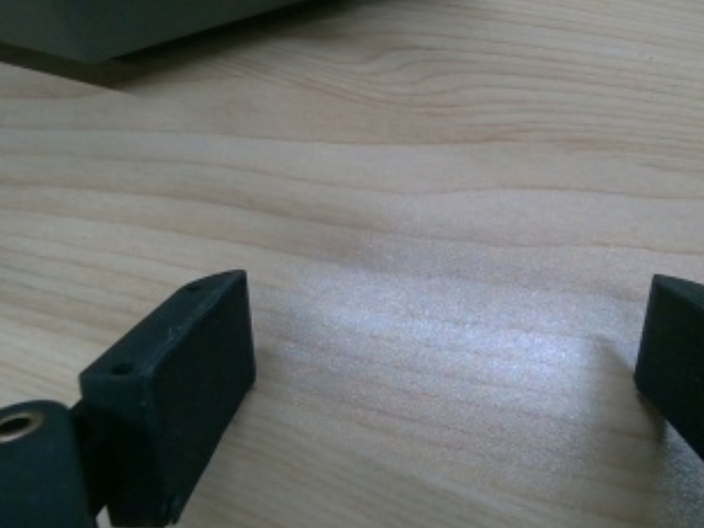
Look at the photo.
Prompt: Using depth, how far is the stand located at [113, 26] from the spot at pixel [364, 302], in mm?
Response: 77 mm or so.

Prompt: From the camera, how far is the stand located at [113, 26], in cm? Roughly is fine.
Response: Roughly 11 cm.

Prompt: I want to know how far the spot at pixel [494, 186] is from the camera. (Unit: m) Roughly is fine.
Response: Maybe 0.10 m.

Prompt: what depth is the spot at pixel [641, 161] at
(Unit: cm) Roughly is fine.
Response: That's 10 cm.

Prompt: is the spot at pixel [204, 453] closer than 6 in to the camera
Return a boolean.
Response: True

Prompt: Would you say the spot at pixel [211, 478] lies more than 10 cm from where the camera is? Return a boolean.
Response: False

